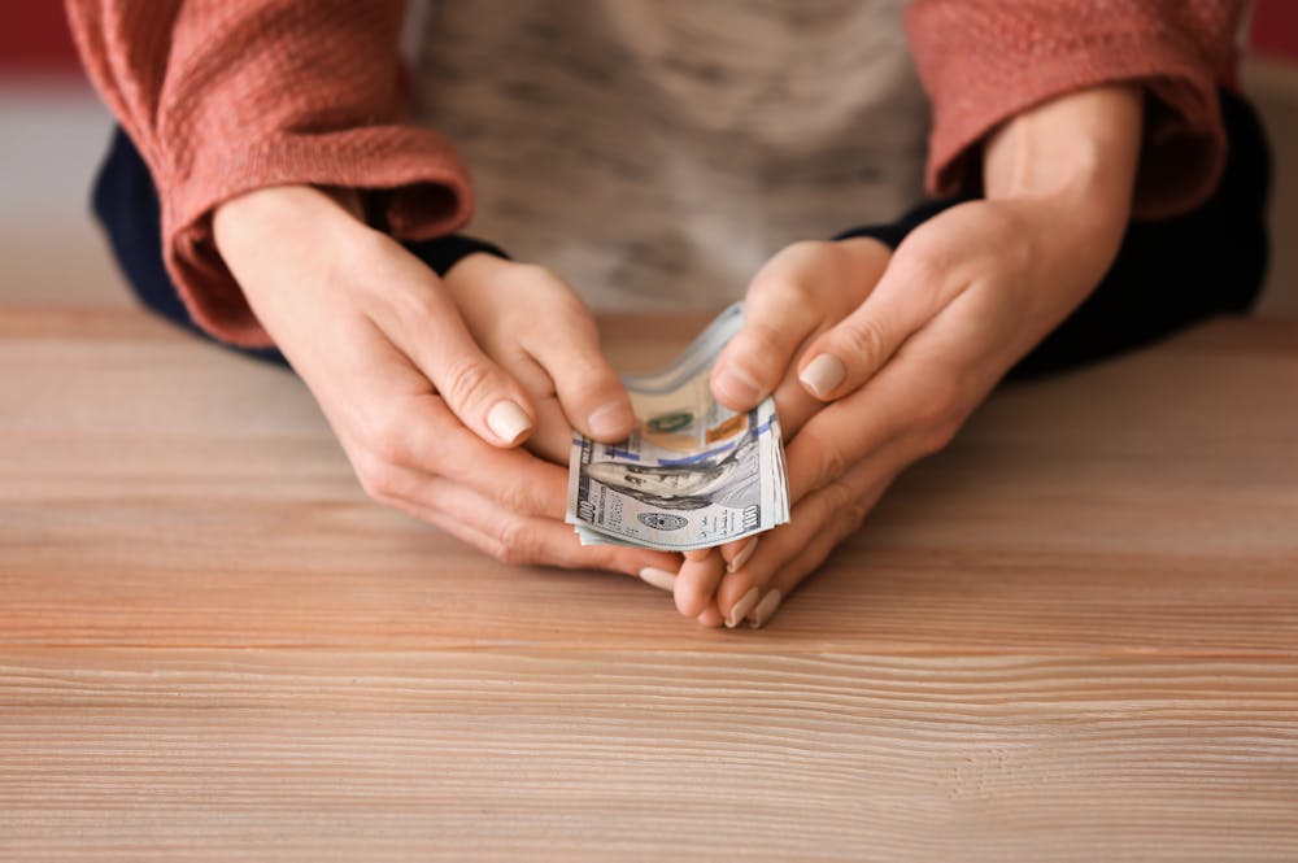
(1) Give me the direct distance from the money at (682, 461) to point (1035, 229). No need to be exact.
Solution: 140 millimetres
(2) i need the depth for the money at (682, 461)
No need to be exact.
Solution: 554 millimetres
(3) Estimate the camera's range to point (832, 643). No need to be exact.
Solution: 526 millimetres
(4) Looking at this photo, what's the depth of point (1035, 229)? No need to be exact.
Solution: 588 millimetres
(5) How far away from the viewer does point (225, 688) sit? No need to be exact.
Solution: 509 millimetres
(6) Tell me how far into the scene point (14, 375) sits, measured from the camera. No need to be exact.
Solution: 644 millimetres
